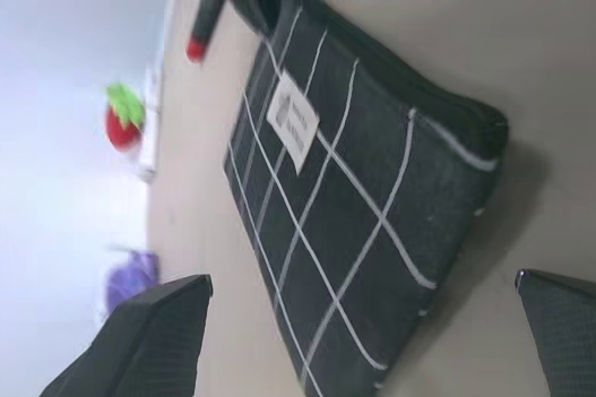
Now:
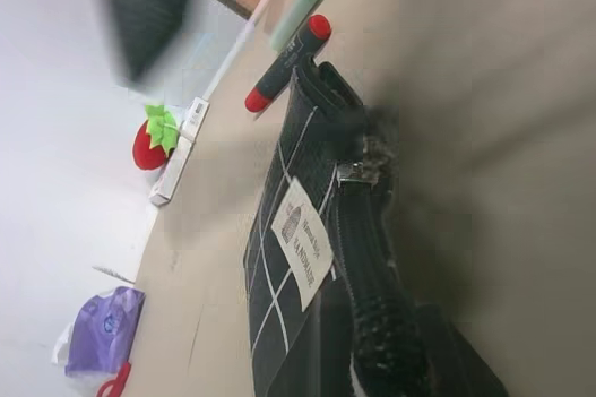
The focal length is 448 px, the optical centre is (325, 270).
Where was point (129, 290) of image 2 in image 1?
[144, 255]
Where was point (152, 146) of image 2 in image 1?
[123, 126]
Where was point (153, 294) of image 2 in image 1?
[163, 252]
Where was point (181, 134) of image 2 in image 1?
[146, 107]
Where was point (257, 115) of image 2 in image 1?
[201, 63]
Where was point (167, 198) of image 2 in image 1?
[152, 170]
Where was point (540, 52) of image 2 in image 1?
out of view
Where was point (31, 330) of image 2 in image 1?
[72, 315]
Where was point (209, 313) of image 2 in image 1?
[208, 236]
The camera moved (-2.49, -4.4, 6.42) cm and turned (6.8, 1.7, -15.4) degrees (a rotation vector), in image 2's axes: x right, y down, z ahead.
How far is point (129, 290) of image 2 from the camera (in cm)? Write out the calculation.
Same point in image 1: (144, 255)
Lens distortion: small
With the camera's turn undone = (144, 255) rotated by (-6.8, -1.7, 15.4) degrees = (133, 258)
Disparity in y = 258 - 290 = -32 px
Pixels from centre = 258 - 270 = -12 px
Depth = (focal length * move down - pixels from centre * move ahead) / disparity = (448 * (-4.4) - (-12) * 6.42) / (-32) = (-1971.2 - (-77.04)) / (-32) = -1894.16 / (-32) = 59.2 cm
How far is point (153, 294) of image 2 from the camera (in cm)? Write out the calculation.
Same point in image 1: (163, 252)
Lens distortion: small
With the camera's turn undone = (163, 252) rotated by (-6.8, -1.7, 15.4) degrees = (152, 260)
Disparity in y = 260 - 294 = -34 px
Pixels from centre = 260 - 270 = -10 px
Depth = (focal length * move down - pixels from centre * move ahead) / disparity = (448 * (-4.4) - (-10) * 6.42) / (-34) = (-1971.2 - (-64.2)) / (-34) = -1907 / (-34) = 56.1 cm
